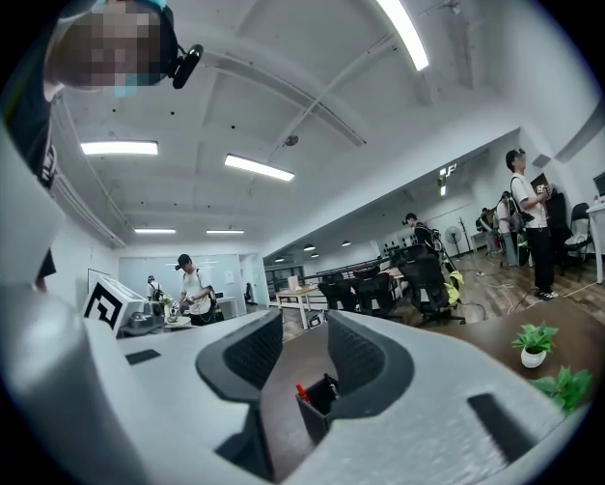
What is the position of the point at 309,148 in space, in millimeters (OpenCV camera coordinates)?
(141, -2018, 2783)

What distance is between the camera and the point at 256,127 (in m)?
2.134

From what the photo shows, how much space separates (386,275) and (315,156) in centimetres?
288.2

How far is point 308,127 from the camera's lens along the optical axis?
7.432 feet

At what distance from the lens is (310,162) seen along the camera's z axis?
10.597ft

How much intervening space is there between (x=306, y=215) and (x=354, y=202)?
155.9 cm

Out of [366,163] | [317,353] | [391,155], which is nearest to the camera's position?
[317,353]

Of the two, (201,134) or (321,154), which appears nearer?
(201,134)

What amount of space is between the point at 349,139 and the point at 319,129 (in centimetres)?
64.5

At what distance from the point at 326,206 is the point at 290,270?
309.8 centimetres

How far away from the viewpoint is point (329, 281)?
2164 millimetres

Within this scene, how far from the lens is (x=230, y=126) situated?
1978mm

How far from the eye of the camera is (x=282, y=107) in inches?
73.18

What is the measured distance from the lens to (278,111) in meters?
1.919

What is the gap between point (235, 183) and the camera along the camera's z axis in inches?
138.21

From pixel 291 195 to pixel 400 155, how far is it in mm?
3268

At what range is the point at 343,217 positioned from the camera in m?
3.273

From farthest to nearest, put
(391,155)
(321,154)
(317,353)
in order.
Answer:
(321,154)
(391,155)
(317,353)

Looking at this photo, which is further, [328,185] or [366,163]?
[328,185]

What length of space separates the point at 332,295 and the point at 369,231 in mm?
3362

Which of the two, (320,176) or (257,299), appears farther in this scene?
(257,299)

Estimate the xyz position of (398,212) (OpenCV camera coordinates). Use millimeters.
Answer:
(3456, -1077, 4580)

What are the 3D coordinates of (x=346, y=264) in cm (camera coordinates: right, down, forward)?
(164.9, 81.2, 524.9)
